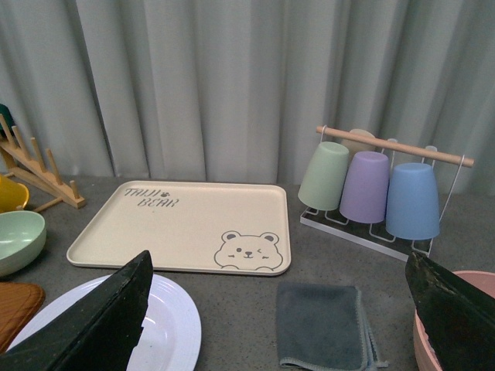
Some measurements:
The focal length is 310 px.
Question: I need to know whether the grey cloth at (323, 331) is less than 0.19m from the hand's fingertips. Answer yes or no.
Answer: no

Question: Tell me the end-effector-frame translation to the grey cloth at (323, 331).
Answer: right by 0.090m, down by 0.292m, forward by 0.177m

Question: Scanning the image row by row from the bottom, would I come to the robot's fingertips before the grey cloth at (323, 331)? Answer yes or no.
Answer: no

